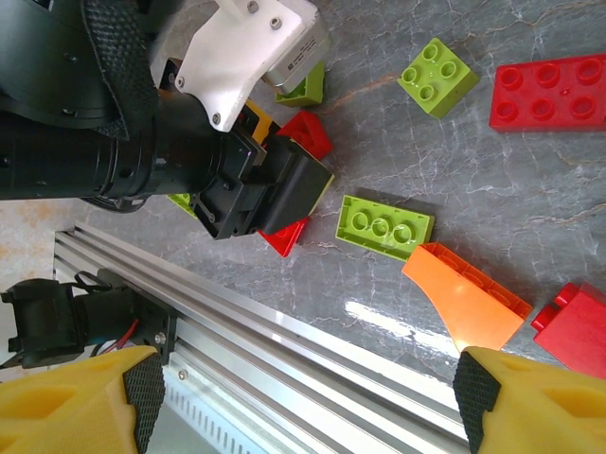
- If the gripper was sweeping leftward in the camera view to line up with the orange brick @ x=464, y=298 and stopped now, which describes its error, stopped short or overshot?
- overshot
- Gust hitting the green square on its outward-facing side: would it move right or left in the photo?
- left
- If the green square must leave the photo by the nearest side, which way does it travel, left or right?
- right
